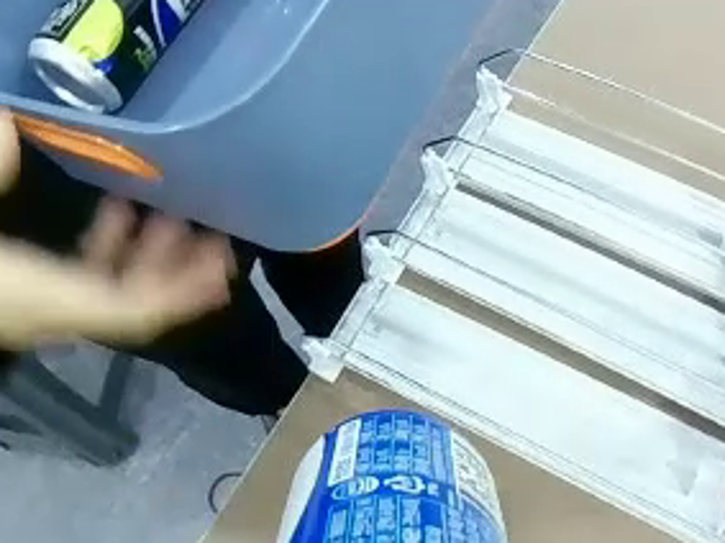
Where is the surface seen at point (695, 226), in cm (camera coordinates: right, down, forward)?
(22.0, -3.4, 58.7)

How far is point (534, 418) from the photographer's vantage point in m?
0.558

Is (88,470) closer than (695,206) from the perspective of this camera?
No

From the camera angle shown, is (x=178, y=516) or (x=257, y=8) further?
(x=178, y=516)

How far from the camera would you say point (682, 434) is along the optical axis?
1.746ft

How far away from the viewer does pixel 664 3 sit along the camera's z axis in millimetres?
675

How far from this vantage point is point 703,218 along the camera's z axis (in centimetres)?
58.8

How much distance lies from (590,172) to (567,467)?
8.16 inches

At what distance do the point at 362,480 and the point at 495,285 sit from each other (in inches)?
17.02

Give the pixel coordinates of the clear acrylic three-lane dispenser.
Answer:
[557, 249]

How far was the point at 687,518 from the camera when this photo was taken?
50.6cm

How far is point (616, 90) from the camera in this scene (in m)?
0.650

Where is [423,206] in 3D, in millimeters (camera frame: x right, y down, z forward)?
(42, -46, 635)

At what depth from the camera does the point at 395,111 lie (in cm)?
37.6

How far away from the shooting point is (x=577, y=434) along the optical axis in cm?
54.8

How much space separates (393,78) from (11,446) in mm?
1524

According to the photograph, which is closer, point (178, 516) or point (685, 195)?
point (685, 195)

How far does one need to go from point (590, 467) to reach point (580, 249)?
0.479ft
